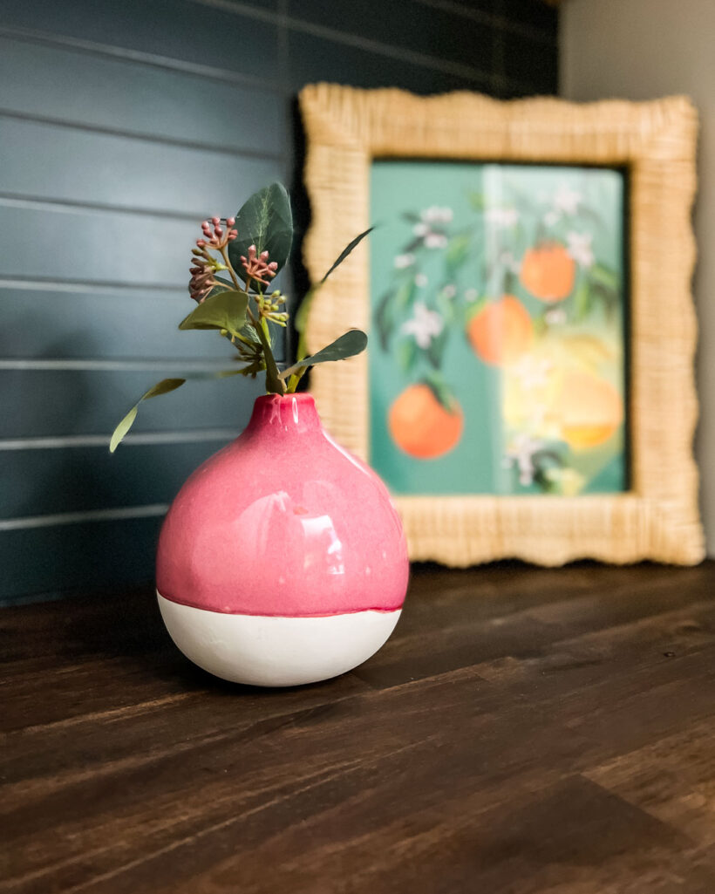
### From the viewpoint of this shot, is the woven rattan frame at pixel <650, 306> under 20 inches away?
No.

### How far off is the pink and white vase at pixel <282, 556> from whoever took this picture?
20.2 inches.

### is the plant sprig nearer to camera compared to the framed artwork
Yes.

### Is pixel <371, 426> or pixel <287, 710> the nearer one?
Pixel <287, 710>.

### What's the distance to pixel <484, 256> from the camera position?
28.6 inches.

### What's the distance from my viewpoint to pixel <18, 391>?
25.8 inches.

